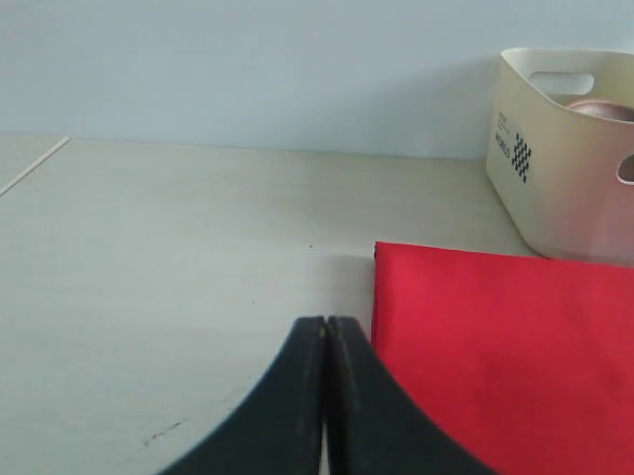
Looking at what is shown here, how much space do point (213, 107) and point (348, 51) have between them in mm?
185

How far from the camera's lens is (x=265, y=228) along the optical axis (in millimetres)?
533

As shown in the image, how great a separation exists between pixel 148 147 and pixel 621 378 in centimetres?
57.8

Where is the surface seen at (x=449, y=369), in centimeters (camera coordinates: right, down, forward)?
(9.0, 9.0, 36.7)

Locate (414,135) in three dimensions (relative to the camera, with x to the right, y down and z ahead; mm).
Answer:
(125, -130, 674)

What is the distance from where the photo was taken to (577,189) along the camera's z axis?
1.449 ft

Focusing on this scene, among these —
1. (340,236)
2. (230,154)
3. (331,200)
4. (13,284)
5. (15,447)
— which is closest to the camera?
(15,447)

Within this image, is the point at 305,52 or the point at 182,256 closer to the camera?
the point at 182,256

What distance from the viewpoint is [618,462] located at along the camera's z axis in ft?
1.026

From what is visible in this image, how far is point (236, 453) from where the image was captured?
0.068 m

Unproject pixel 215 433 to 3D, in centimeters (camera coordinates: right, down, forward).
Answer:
(-1.3, 2.6, 7.3)

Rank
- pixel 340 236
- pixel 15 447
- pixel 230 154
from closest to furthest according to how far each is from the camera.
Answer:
1. pixel 15 447
2. pixel 340 236
3. pixel 230 154

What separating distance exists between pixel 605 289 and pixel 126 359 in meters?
0.378

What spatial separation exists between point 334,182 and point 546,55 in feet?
0.928

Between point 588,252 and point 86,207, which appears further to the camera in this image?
point 86,207

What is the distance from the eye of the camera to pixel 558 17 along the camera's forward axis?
582 millimetres

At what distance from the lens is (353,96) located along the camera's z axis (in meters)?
0.651

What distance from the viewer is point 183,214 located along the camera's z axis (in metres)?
0.554

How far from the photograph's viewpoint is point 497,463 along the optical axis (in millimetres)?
311

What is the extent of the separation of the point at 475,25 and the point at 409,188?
19.8cm

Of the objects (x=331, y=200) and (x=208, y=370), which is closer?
(x=208, y=370)

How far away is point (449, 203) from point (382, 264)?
0.162 m

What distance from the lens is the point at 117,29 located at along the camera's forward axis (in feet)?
2.054
